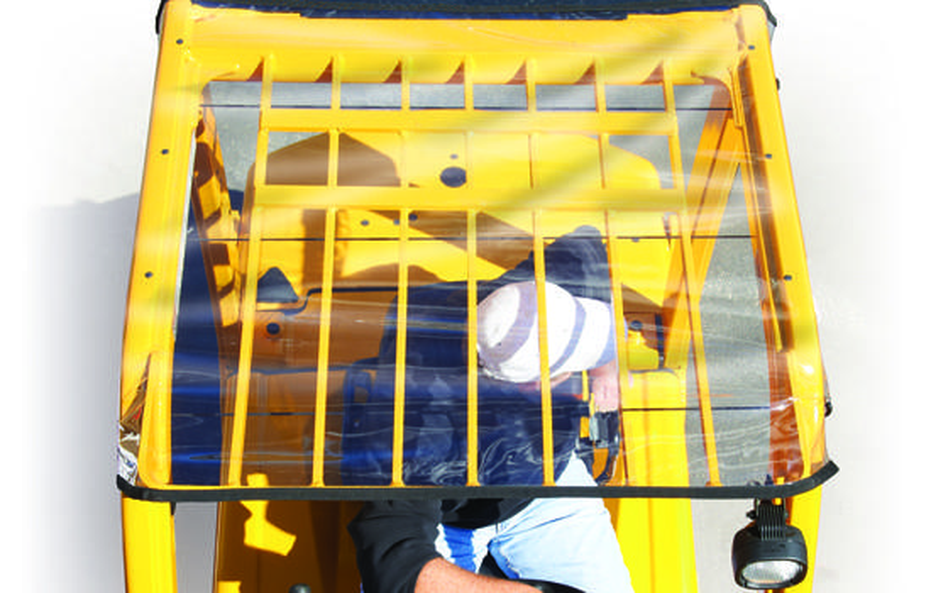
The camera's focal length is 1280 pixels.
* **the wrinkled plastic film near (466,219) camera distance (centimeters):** 210
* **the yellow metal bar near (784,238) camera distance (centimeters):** 200
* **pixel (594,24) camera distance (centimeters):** 220
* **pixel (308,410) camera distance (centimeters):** 196
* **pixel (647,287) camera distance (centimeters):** 205
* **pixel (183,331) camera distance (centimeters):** 200
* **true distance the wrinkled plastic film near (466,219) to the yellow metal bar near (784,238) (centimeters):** 51
